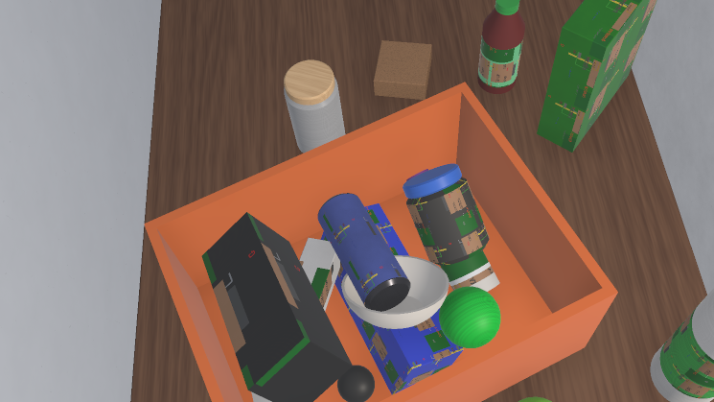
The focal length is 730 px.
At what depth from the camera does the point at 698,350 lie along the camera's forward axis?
71.1 cm

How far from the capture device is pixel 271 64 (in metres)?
1.12

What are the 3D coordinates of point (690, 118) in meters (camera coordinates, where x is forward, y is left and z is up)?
(1.412, -0.645, 0.159)

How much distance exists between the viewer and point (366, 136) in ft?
2.75

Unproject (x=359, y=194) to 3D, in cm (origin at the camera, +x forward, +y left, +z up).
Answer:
(93.6, -0.4, 0.9)

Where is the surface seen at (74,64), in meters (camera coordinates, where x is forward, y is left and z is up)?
(1.025, 0.395, 0.190)

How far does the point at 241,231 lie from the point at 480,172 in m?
0.32

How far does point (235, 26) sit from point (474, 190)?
18.90 inches

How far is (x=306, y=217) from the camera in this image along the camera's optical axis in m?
0.92

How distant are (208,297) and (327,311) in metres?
0.15

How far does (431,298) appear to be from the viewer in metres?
0.80

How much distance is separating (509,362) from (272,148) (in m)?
0.47

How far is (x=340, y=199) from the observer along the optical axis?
806 mm

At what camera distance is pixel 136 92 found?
128.9 cm

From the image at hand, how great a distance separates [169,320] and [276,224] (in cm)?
18.4

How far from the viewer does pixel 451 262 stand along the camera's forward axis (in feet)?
2.60

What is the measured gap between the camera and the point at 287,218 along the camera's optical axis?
90.2cm

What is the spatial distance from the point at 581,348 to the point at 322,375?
353 millimetres
